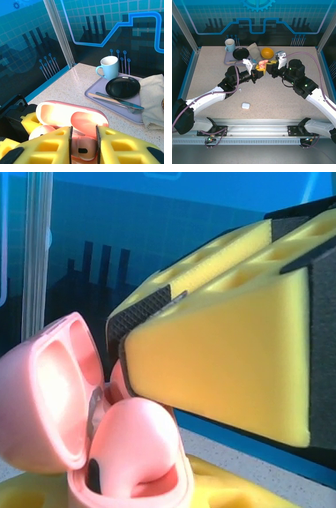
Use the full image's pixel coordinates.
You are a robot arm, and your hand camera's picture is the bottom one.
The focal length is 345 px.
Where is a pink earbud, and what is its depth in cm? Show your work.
Pixel: (134, 435)
Endpoints: (93, 437), (174, 462)
Size in the image = sqrt((174 - 93)**2 + (462 - 437)**2) = 85 px
True size ~ 1.4 cm
Depth = focal length * true size / size in the image = 345 * 1.4 / 85 = 5.7 cm
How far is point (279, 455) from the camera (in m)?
0.650
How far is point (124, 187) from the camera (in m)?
0.649
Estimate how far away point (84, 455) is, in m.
0.057
